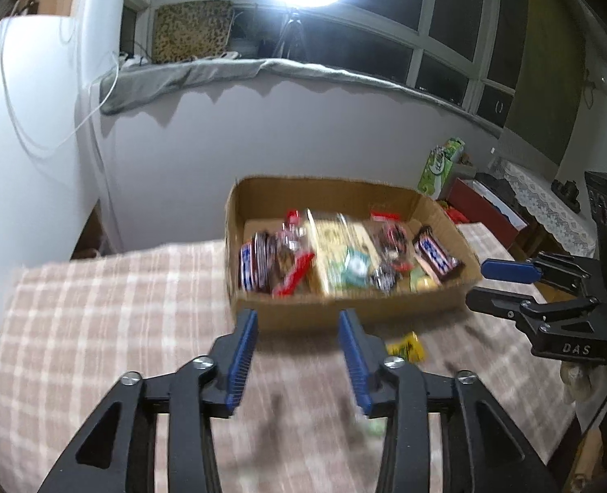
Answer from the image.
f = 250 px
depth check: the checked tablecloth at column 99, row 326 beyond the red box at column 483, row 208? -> No.
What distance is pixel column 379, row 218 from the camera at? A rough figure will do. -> That's 294 mm.
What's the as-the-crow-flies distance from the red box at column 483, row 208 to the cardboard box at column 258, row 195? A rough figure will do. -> Best guess: 795 mm.
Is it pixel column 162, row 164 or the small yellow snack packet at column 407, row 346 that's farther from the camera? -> Pixel column 162, row 164.
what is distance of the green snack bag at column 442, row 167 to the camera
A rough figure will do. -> Roughly 792 mm.
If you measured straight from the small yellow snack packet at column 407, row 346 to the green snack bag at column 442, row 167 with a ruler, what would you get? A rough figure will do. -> Approximately 815 mm.
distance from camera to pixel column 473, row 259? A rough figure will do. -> 236 mm.
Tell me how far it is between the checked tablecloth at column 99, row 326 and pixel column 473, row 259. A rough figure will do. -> The distance is about 398 mm.
